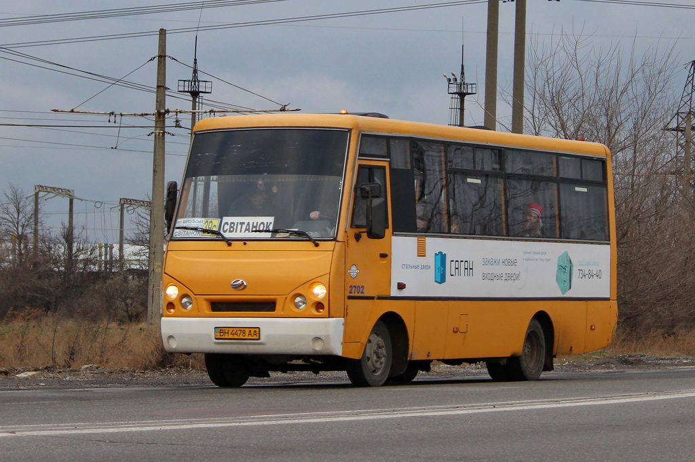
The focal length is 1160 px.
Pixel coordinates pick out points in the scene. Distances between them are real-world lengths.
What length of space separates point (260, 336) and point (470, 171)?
4.17 metres

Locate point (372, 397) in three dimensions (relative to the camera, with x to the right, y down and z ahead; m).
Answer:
(0.25, 1.67, 11.62)

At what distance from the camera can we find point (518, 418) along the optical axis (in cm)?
955

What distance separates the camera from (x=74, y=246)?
70.8m

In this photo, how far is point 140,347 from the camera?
67.8 ft

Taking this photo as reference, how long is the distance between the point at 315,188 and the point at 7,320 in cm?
1398

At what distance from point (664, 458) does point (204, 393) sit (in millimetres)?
6239

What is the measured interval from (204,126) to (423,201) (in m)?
2.85

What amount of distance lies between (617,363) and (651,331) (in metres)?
7.03

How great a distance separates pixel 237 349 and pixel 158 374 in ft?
20.4

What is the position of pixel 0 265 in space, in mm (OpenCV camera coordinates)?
(-18150, 1810, 60688)

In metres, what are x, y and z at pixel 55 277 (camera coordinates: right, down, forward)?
(-15.24, 2.45, 60.69)

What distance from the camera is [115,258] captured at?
221 feet

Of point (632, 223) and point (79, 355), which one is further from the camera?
point (632, 223)

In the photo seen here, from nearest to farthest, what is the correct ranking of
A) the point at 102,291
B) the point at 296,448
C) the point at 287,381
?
1. the point at 296,448
2. the point at 287,381
3. the point at 102,291

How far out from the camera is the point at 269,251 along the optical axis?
1304 centimetres

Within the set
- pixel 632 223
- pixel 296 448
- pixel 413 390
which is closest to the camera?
pixel 296 448

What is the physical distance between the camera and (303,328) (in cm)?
1273

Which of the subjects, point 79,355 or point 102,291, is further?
point 102,291

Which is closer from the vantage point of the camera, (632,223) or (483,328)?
(483,328)

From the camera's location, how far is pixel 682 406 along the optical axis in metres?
10.7

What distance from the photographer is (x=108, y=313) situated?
155 ft

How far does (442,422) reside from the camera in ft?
30.0
